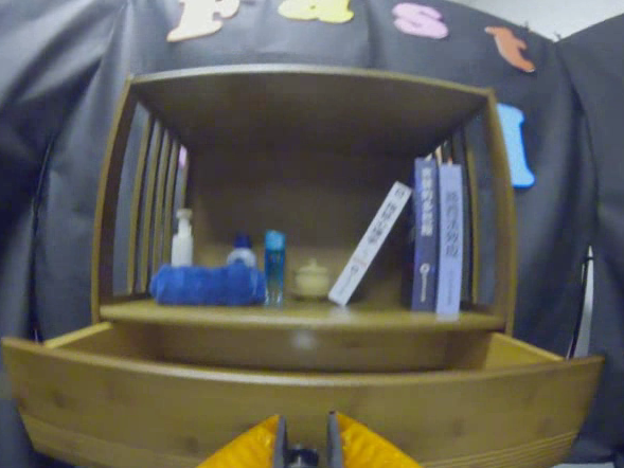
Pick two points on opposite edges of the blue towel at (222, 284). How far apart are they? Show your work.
Actual size ≈ 17.2 cm
Opposite edges: (150, 284), (265, 284)
Size in the image = 265 − 150 = 115 px
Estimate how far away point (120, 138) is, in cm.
38.5
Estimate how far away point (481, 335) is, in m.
0.431
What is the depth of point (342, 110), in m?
0.513
